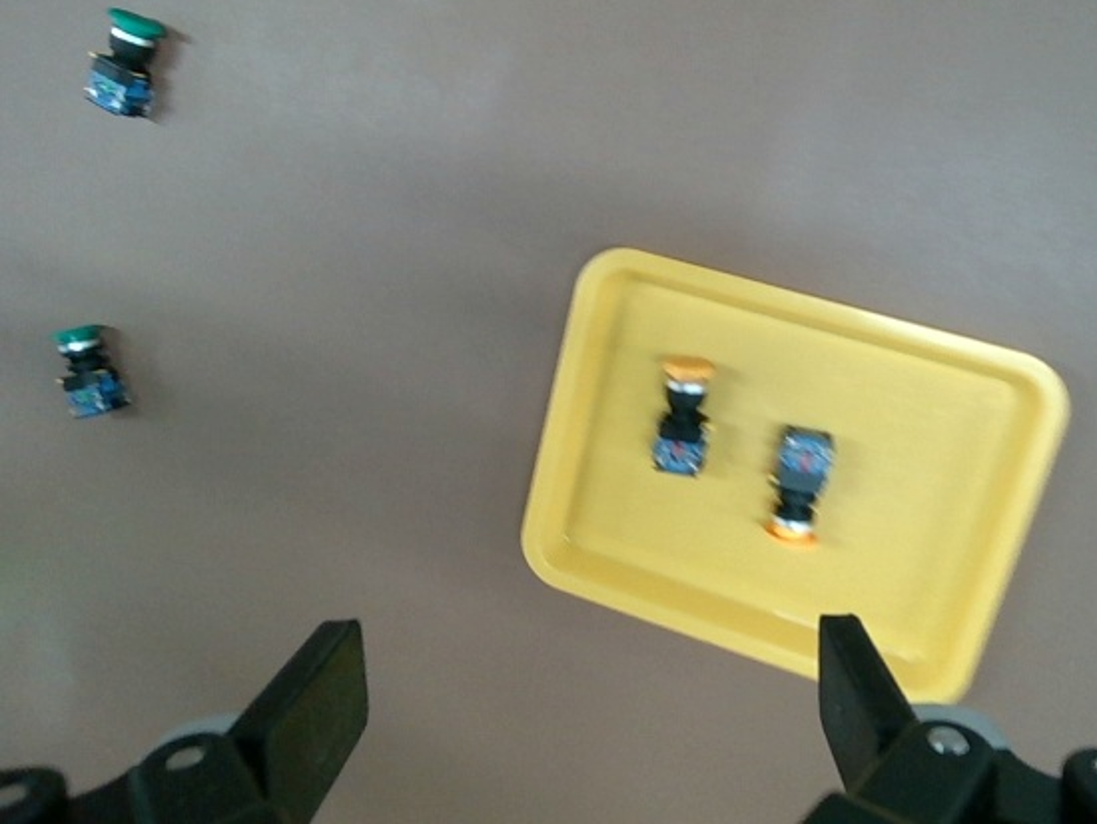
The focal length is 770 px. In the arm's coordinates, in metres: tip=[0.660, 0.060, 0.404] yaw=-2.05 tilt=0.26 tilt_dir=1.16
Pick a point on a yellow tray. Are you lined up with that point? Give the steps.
Yellow tray: pixel (958, 465)
Going straight down, the gripper lands at: (769, 356)
Offset right in the image ≈ 0.131 m
Offset up in the image ≈ -0.074 m
Image right, in the arm's axes = (cos(yaw), sin(yaw)) = (cos(-2.05), sin(-2.05)) = (-0.461, -0.887)
Image up, in the arm's axes = (-sin(yaw), cos(yaw)) = (0.887, -0.461)
Move = offset right × image right + offset up × image up = 0.131 × (-0.461, -0.887) + (-0.074) × (0.887, -0.461) = (-0.126, -0.082) m
Target = tip + move = (0.660, 0.060) + (-0.126, -0.082) = (0.534, -0.022) m
Distance to move = √((-0.126)² + (-0.082)²) = 0.150 m
Lined up (within 0.02 m)? 0.150 ≥ 0.02, so no
